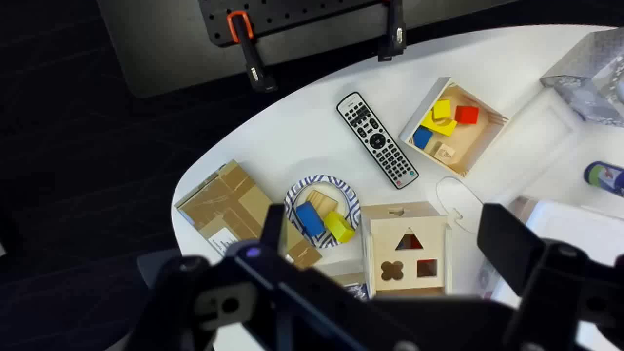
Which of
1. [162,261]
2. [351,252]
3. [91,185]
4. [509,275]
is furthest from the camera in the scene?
[91,185]

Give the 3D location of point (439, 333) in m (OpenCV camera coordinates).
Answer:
(0.029, 0.037, 0.084)

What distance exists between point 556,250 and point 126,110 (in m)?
1.64

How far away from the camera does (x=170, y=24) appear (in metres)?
0.52

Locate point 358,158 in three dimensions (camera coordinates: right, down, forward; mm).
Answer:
(87, -38, 704)

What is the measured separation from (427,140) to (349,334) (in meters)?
0.65

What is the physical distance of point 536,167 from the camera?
69.2cm

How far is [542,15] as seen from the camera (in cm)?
103.8

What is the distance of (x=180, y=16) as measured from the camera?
520mm

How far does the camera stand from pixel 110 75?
1.45 meters

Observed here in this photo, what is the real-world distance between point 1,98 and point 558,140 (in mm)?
1950

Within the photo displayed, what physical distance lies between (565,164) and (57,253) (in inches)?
78.14

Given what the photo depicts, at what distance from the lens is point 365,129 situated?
671mm

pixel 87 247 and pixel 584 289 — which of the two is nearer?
pixel 584 289

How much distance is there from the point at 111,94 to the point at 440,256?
143.3cm

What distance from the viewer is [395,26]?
1.591ft

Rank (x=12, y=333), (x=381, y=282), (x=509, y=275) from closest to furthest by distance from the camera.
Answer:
(x=509, y=275) → (x=381, y=282) → (x=12, y=333)

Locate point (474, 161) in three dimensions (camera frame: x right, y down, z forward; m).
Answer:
(0.297, -0.030, 0.662)

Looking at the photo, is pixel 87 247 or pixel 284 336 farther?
pixel 87 247

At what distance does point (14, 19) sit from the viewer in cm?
140.8

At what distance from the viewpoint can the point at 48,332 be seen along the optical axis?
178.9cm

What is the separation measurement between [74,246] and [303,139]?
150.7cm
